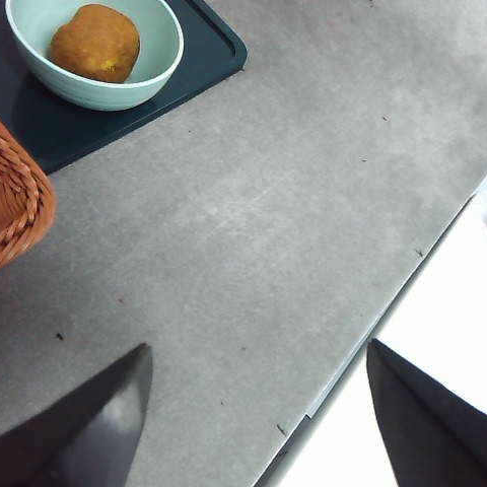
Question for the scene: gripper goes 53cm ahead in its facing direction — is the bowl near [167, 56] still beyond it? no
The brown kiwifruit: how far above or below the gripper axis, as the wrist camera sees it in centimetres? up 9.0
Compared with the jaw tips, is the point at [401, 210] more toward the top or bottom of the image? top
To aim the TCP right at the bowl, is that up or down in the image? up
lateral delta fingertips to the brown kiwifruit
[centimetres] left 12.0
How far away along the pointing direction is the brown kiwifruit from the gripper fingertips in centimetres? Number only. 25.7
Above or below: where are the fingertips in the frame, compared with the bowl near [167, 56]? below
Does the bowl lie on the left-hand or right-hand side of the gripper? left
